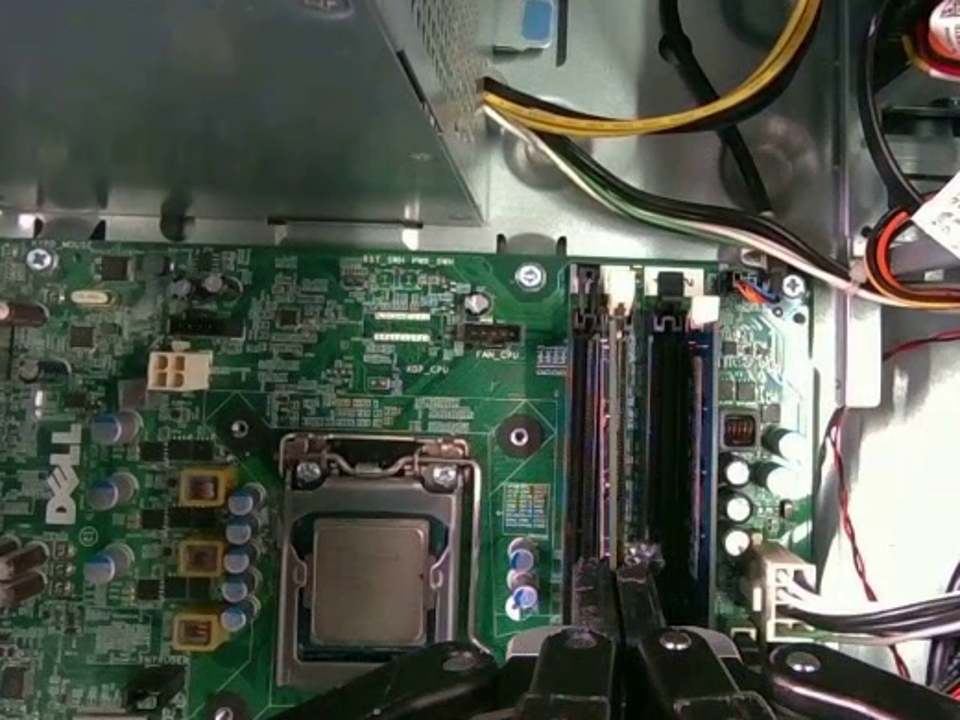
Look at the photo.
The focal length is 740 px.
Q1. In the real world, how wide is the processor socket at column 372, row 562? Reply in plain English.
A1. It's about 0.031m across.

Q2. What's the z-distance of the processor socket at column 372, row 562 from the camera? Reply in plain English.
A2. The depth is 0.189m.

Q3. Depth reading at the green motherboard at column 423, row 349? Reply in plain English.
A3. That's 0.199m.

